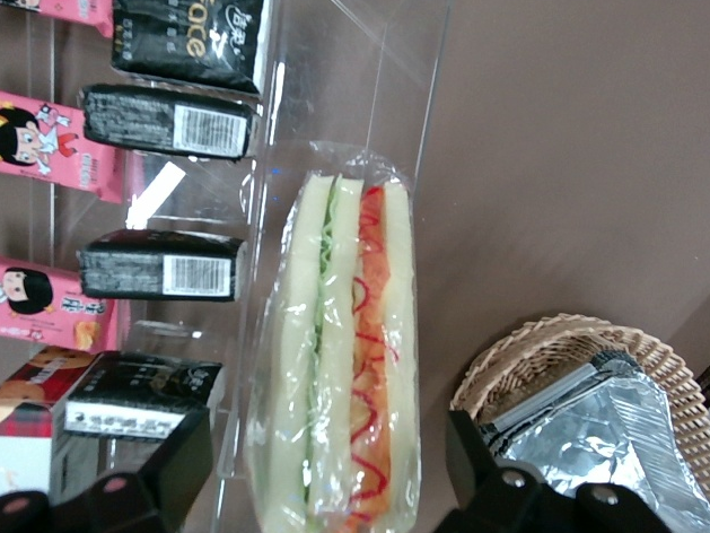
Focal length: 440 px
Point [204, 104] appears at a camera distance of 0.201 m.
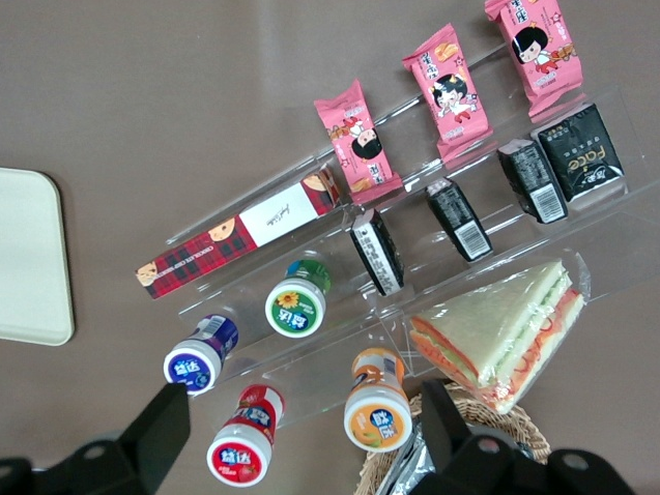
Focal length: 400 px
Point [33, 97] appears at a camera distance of 0.527 m.
